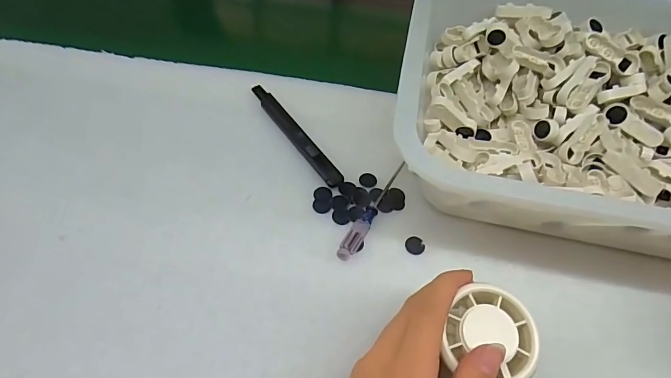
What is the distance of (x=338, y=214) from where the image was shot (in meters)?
0.337

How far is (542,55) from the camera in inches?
14.62

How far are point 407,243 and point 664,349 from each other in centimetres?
19.0

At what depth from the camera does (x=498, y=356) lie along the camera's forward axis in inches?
8.41

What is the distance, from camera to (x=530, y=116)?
0.366 m

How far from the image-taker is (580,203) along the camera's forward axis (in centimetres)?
28.8

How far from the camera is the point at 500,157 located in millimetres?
321

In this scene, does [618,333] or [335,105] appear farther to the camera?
[335,105]

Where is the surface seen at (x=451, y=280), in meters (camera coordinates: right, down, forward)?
(0.068, 0.053, 0.244)

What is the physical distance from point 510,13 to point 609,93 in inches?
4.74

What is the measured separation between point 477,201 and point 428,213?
4.9cm

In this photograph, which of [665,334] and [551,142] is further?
[551,142]

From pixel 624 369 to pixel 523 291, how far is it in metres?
0.080

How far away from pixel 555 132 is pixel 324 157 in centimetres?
19.6

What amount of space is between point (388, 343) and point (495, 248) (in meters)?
0.152

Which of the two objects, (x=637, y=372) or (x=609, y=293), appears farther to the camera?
(x=609, y=293)

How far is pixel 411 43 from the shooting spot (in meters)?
0.333

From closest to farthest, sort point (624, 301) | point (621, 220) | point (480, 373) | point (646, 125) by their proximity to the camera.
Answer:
1. point (480, 373)
2. point (621, 220)
3. point (624, 301)
4. point (646, 125)

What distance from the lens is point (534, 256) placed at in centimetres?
33.5

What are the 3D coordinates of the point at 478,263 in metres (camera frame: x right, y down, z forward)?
(0.110, 0.057, 0.321)

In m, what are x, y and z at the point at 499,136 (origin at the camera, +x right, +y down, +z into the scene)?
(0.143, -0.046, 0.364)

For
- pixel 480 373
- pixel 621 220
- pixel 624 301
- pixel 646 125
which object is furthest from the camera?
pixel 646 125

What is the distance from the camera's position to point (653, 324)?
0.302 metres
